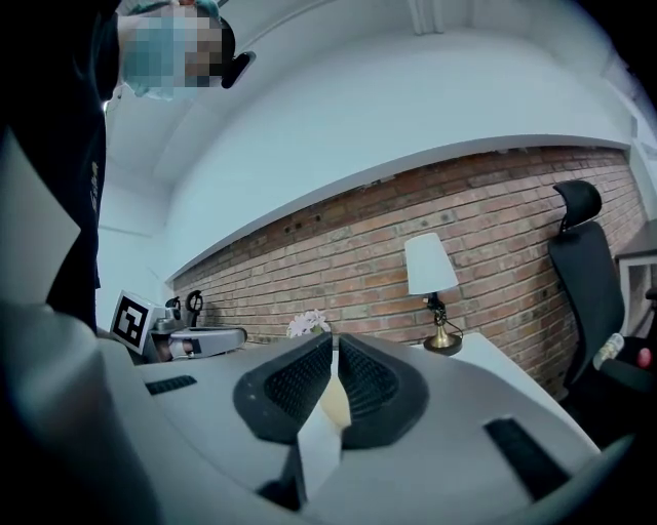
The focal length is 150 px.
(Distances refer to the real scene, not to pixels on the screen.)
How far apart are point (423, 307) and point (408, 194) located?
18.59 inches

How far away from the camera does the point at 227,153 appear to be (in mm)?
1080

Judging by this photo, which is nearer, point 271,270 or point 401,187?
point 401,187

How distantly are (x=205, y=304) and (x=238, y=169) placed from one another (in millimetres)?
1198

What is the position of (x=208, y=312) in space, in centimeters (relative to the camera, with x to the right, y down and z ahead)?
(-108.7, 49.7, 113.1)

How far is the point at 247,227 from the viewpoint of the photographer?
81.3cm

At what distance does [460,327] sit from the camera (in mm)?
459

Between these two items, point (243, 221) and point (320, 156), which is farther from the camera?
point (243, 221)

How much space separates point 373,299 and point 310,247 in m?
0.388

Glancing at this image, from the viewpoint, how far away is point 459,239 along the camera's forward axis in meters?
0.501

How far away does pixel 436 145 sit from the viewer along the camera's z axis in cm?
43.6

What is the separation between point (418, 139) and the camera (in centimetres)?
46.7

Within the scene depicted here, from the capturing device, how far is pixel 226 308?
1.018 metres

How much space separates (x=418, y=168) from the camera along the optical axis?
58.9 cm

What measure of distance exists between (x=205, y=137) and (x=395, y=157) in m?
2.574

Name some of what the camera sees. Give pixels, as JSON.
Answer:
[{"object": "box", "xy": [334, 403]}]

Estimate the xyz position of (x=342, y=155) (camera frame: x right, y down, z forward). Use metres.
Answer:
(0.051, -0.436, 0.591)

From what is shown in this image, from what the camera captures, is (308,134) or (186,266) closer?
(308,134)
